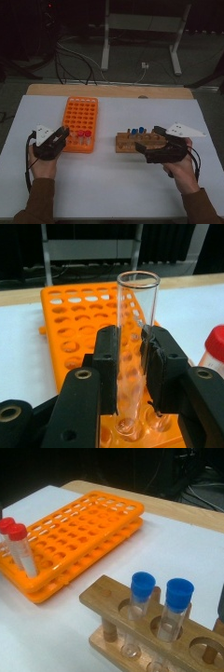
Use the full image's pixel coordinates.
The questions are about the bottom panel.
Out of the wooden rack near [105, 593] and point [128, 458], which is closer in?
the wooden rack near [105, 593]
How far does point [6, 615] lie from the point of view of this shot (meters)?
0.302 meters
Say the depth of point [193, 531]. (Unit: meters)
0.415 meters
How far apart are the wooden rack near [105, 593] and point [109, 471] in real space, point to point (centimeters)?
155.8 centimeters
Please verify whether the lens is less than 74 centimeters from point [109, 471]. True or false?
false
